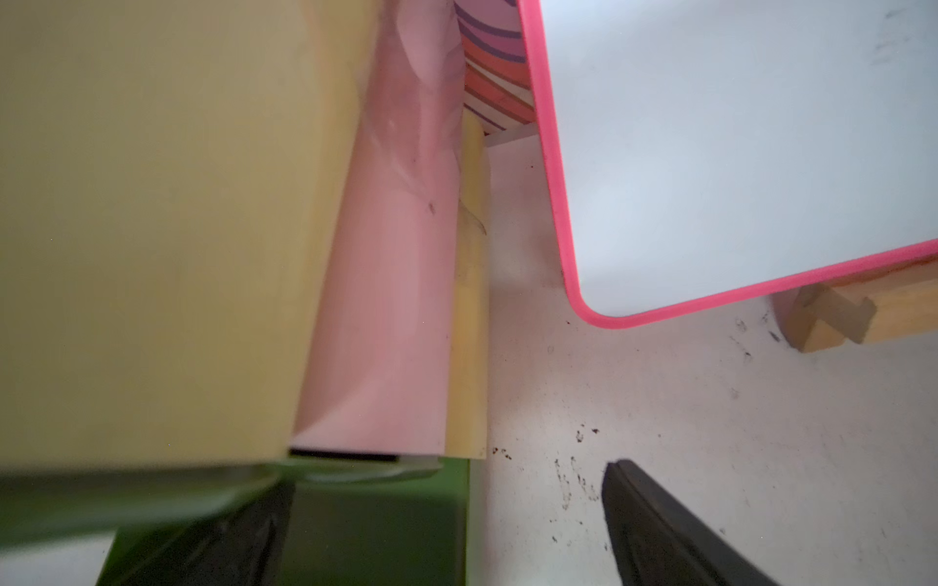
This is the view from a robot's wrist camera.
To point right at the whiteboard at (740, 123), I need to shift ninety-three millimetres to the right and eighty-six millimetres up.
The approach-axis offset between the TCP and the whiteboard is fifty-seven millimetres.
